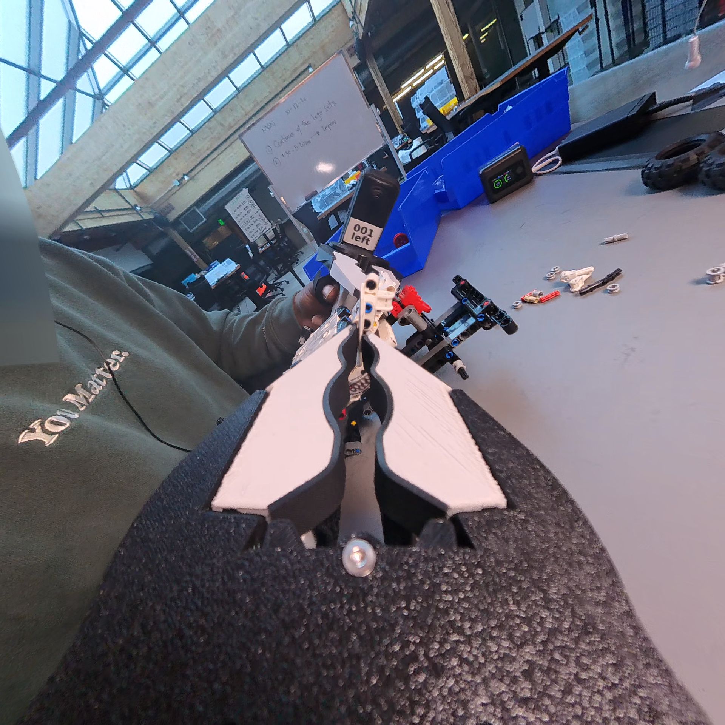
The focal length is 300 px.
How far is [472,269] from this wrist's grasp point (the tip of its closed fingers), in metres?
0.308

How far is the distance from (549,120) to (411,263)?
17.03 inches

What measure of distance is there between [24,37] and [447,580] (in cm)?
821.2

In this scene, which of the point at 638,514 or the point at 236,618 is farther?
the point at 638,514

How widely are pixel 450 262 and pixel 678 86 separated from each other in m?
3.508

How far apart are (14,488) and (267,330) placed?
0.959 feet

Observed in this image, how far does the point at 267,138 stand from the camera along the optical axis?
7.224 ft

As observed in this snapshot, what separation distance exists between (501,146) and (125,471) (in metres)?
0.773

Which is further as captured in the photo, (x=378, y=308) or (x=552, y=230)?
(x=552, y=230)

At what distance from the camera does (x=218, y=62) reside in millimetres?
4203

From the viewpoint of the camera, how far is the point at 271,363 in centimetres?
47.0

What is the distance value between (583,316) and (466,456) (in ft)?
0.724

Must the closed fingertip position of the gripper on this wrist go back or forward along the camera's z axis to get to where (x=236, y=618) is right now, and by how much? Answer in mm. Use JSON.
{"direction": "back", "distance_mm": 108}

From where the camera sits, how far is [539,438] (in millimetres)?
182

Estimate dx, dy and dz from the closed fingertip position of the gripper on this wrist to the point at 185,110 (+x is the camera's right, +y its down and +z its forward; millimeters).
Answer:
(-2585, -3670, 4301)

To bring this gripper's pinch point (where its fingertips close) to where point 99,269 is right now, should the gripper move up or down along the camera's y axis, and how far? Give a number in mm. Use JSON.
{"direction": "up", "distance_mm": 93}

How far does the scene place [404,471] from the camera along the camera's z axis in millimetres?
71

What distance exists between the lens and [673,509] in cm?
12.7

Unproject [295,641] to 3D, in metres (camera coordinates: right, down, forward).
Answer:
(-0.009, 0.039, 0.043)

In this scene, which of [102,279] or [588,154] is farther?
[588,154]

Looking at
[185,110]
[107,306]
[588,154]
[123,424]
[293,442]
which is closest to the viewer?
[293,442]

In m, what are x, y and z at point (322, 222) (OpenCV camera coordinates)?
(-0.412, -1.436, 3.115)

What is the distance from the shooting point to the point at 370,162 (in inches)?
111.76

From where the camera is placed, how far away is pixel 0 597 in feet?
0.556

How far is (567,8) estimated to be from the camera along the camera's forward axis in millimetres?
4124

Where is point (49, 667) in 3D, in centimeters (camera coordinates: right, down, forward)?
(-18.6, 18.2, 18.1)

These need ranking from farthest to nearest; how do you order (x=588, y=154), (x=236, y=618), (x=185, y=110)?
(x=185, y=110) > (x=588, y=154) > (x=236, y=618)
